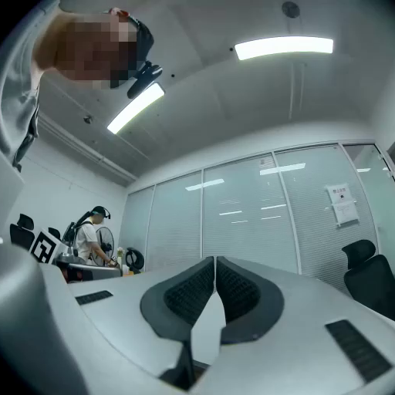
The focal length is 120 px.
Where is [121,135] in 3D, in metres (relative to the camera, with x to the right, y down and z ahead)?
(-2.203, -1.739, 2.857)

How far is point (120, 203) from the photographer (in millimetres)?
3105

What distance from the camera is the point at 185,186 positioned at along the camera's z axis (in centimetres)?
215.0

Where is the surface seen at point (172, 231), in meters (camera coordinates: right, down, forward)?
(-0.429, 0.564, 1.929)

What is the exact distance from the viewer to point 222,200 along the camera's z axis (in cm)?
166.8

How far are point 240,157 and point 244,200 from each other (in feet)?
2.477

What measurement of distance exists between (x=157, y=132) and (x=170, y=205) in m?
2.075

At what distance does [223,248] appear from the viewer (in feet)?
4.561

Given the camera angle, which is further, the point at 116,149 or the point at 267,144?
the point at 116,149

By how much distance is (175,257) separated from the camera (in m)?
1.716

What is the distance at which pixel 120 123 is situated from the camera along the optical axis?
5.692ft

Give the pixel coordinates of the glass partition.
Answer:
[274,216]

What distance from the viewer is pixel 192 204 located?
6.293ft

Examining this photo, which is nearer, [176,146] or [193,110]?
[193,110]

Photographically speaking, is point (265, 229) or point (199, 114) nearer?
point (265, 229)

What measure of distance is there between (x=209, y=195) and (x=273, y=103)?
2431 millimetres

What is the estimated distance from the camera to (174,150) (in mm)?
2839

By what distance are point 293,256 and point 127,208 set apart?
11.880 ft
